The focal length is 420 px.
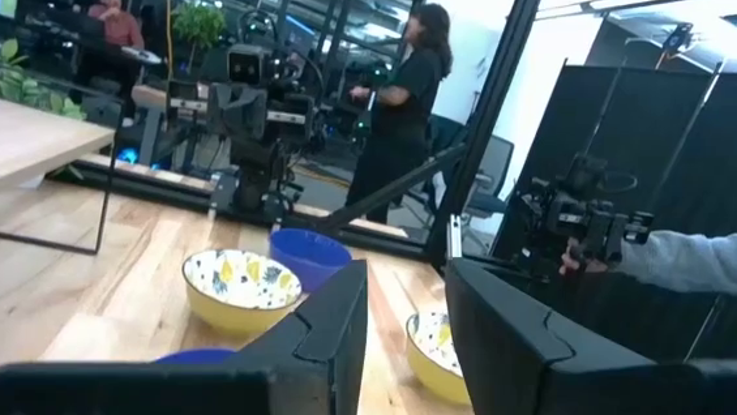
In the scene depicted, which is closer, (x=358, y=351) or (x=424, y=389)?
(x=358, y=351)

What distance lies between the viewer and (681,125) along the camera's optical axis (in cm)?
212.9

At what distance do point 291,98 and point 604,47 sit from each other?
163.52 inches

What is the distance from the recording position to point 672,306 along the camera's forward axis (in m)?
2.018

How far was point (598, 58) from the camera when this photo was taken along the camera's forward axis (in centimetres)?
380.7

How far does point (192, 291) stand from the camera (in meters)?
0.409

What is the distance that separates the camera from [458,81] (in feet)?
13.431

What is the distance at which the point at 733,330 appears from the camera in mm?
1772

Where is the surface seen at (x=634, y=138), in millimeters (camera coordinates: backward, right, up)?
(-2367, 1512, 389)

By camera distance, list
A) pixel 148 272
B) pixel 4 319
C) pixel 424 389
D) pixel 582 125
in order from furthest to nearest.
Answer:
pixel 582 125, pixel 148 272, pixel 424 389, pixel 4 319

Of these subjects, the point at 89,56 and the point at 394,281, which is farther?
the point at 89,56

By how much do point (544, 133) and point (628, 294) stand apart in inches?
51.32

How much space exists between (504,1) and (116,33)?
10.850ft

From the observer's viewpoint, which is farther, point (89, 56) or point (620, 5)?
point (620, 5)

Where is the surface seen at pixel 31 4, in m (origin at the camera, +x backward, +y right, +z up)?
(-2.978, -2.382, 1.436)

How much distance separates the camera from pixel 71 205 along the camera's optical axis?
59.8cm

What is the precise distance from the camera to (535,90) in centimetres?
385.2

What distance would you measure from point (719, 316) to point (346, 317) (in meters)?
2.398

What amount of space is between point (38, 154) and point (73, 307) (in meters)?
0.161

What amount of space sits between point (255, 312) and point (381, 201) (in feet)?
1.394

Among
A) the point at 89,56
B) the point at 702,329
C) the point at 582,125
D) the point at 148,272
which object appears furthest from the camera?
the point at 89,56

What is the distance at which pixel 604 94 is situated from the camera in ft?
8.596

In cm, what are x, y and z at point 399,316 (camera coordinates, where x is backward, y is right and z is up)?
(-59.5, 4.4, -15.3)
